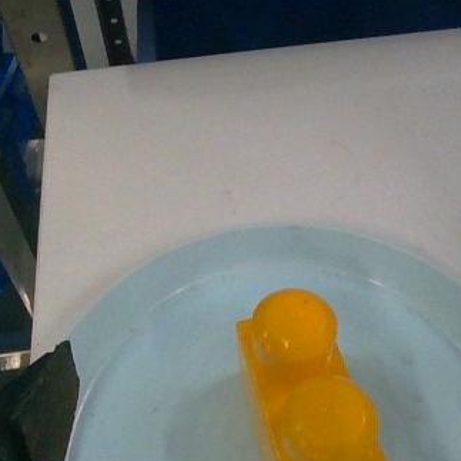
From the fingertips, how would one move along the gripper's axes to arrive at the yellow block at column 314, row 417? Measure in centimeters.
I'd say 0.7 cm right, 4.5 cm down and 3.2 cm forward.

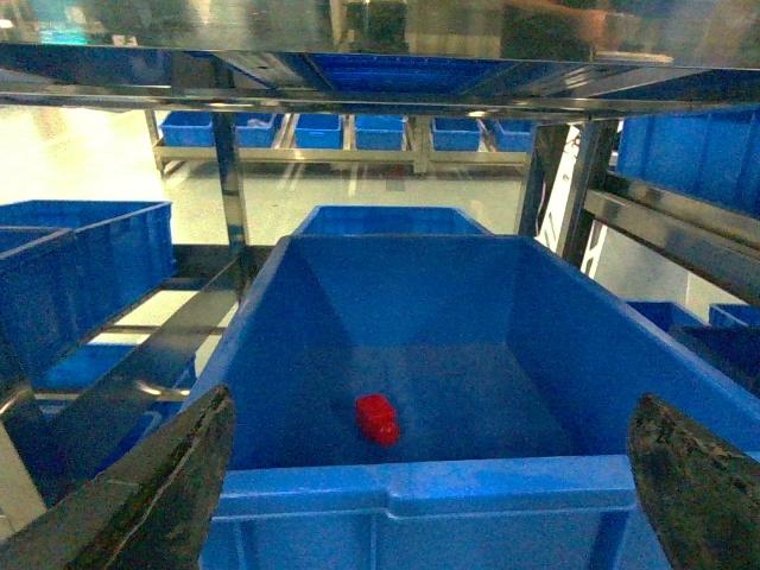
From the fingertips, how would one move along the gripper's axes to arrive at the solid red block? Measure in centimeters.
I'd say 2.5 cm left, 29.0 cm down and 29.3 cm forward.

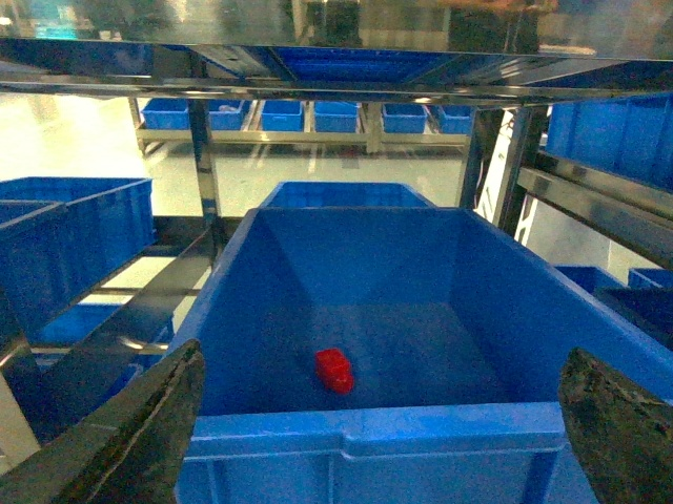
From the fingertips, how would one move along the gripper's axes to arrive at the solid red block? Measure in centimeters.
I'd say 2.5 cm left, 29.1 cm down and 29.3 cm forward.

